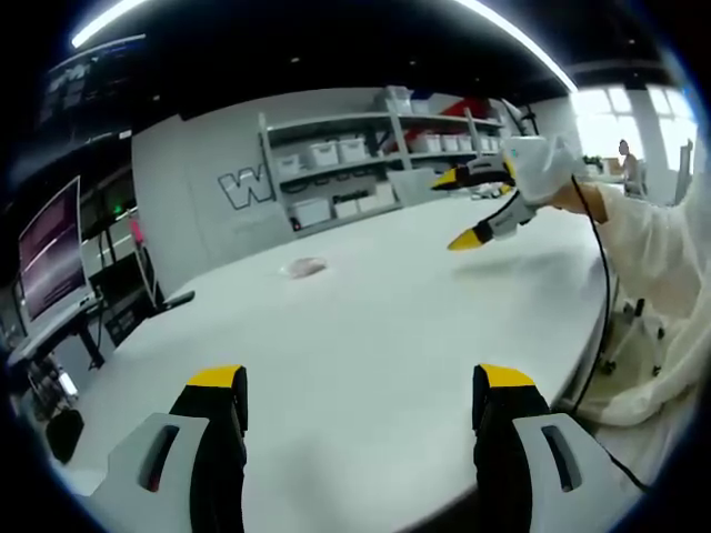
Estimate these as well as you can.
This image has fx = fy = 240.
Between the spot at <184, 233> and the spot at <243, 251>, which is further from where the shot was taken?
The farther one is the spot at <184, 233>.

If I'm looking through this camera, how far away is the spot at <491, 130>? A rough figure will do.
11 feet or so.

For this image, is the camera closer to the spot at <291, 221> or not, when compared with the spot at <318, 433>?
No

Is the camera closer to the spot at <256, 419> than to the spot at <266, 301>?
Yes

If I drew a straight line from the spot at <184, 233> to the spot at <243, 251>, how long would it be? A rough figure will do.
My estimate is 5 feet.

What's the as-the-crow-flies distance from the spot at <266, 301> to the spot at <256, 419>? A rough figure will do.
My estimate is 1 foot.

